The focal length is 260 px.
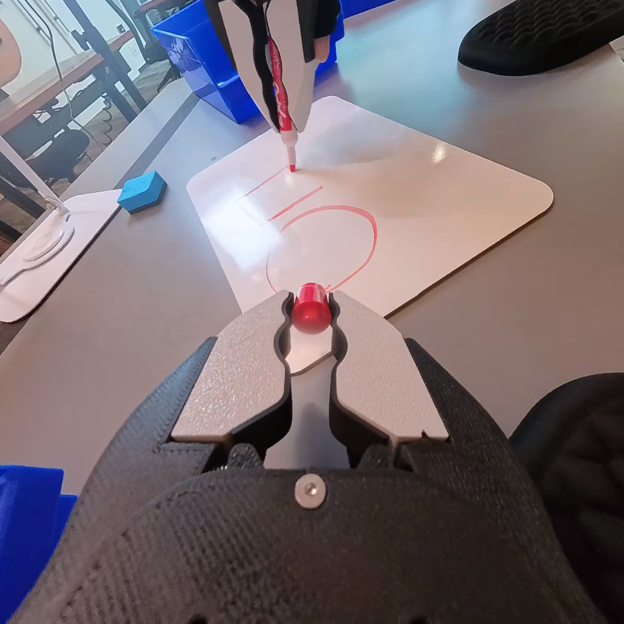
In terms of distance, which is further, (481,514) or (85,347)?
(85,347)

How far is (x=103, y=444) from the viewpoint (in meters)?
0.18

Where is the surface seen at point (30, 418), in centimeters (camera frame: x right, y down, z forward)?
(-23.2, 8.8, 21.6)

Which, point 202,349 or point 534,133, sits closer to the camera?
point 202,349

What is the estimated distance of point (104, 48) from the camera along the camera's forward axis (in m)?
0.61

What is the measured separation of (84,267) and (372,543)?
405 mm

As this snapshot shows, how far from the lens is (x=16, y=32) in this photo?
3167 millimetres

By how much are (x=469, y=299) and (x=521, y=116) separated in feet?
0.64

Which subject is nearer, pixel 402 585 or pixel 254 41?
pixel 402 585

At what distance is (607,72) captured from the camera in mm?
222

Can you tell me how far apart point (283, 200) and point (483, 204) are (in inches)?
6.84

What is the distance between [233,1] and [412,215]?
0.688ft

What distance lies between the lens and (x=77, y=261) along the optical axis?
329 mm

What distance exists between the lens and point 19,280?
33.8cm

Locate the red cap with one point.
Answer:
(309, 309)

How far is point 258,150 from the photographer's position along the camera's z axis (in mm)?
333

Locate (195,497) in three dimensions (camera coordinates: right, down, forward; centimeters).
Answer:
(-2.2, 3.5, 4.9)

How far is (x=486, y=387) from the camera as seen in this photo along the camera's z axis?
13.4 cm
